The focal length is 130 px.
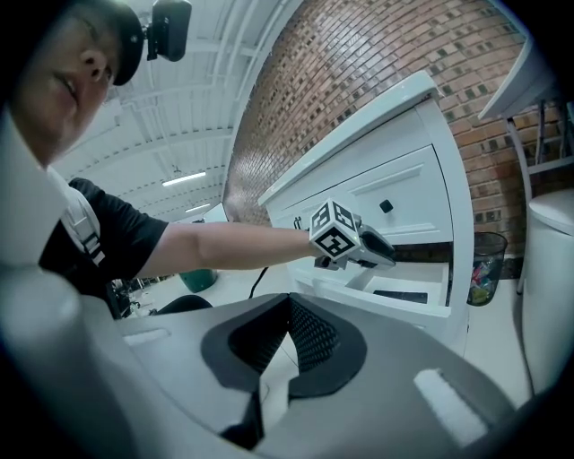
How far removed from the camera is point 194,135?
7.411ft

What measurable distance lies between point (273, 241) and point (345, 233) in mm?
139

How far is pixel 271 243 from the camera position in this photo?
27.0 cm

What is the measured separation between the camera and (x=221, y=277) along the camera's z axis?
208.9 centimetres

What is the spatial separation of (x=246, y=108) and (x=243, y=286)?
2.73 metres

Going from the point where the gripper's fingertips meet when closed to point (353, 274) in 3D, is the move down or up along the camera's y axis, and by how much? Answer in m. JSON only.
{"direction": "down", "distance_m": 0.134}

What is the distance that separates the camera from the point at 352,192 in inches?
15.40

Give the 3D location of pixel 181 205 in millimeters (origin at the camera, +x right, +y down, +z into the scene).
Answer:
(-3991, -832, 4296)

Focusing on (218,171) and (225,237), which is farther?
(218,171)

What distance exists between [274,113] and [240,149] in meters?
1.44

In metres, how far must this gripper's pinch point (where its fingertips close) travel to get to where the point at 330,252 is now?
0.16

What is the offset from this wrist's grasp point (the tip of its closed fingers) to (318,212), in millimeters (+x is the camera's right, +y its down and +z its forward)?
(65, -81, 142)

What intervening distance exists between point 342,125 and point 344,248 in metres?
0.32

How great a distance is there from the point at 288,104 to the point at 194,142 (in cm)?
267.0

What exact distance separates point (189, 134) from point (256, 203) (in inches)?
87.29

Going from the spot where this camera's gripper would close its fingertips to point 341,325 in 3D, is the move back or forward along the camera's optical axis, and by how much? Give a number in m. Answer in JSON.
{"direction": "back", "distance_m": 0.047}

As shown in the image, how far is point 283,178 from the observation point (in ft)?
2.01

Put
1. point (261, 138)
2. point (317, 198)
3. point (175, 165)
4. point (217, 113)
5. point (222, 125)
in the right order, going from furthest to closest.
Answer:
1. point (175, 165)
2. point (222, 125)
3. point (217, 113)
4. point (261, 138)
5. point (317, 198)

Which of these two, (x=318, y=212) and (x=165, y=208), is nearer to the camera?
(x=318, y=212)

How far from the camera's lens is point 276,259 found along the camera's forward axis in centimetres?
27.7

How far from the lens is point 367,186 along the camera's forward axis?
343 mm

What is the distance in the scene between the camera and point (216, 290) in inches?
68.05

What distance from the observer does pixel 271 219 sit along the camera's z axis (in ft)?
3.13

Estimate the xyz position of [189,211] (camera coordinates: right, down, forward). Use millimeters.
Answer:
(-3861, -660, 4632)

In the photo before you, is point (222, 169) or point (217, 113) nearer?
point (217, 113)

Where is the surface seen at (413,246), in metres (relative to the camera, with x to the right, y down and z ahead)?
(0.699, 0.101, 0.590)

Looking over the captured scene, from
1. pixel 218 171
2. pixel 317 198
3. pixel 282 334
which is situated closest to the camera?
pixel 282 334
